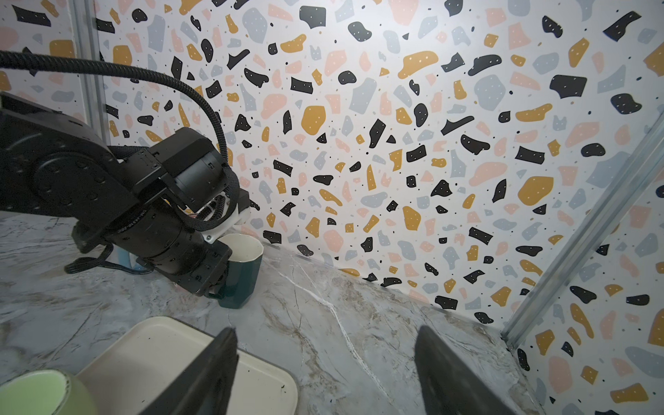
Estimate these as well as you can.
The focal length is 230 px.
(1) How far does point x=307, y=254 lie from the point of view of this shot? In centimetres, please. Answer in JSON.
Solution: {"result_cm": 66.5}
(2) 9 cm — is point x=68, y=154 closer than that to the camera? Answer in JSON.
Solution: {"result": false}
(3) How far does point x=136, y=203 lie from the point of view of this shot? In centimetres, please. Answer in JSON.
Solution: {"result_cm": 20.2}
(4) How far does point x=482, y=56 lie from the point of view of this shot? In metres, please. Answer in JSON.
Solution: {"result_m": 0.445}
